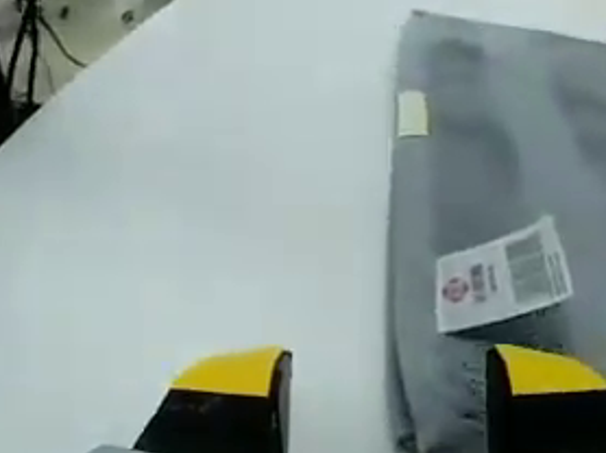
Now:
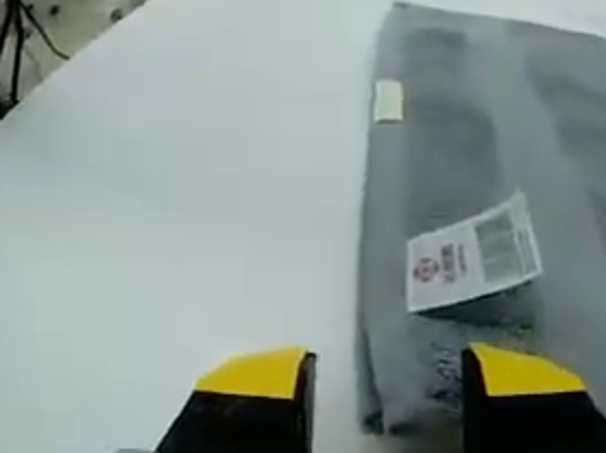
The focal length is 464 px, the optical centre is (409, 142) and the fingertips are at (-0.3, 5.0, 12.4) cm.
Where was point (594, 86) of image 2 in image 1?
out of view
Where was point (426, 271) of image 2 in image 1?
[455, 291]
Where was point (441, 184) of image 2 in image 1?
[465, 199]
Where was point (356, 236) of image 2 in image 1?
[383, 255]
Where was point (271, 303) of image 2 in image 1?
[294, 319]
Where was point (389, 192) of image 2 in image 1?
[415, 209]
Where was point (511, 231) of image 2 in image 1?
[541, 253]
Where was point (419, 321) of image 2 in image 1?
[450, 342]
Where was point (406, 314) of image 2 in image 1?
[436, 335]
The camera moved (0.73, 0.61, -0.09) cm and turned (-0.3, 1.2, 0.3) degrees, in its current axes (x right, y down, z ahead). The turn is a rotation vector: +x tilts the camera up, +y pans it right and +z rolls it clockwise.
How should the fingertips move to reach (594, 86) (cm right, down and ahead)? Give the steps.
Match in image 1: out of view, so can't triangulate
Depth ≈ 33.0 cm
Right of the camera ≈ 14.0 cm
Down from the camera ≈ -4.3 cm
Offset = (right, down, depth) - fingertips = (14.0, -4.3, 33.0) - (-0.3, 5.0, 12.4) = (14.3, -9.3, 20.6) cm
Would the fingertips close on that exact spot? no
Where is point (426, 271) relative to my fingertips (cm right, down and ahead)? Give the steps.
Match in image 1: (455, 291)
Lens distortion: too large to triangulate
Depth ≈ 16.4 cm
Right of the camera = (x - centre x) · depth / focal length = (426 - 409) · 16.4 / 464 = 0.6 cm
Down from the camera = (y - centre y) · depth / focal length = (271 - 142) · 16.4 / 464 = 4.6 cm
Offset = (right, down, depth) - fingertips = (0.6, 4.6, 16.4) - (-0.3, 5.0, 12.4) = (0.9, -0.4, 4.0) cm
Would the fingertips close on that exact spot? no
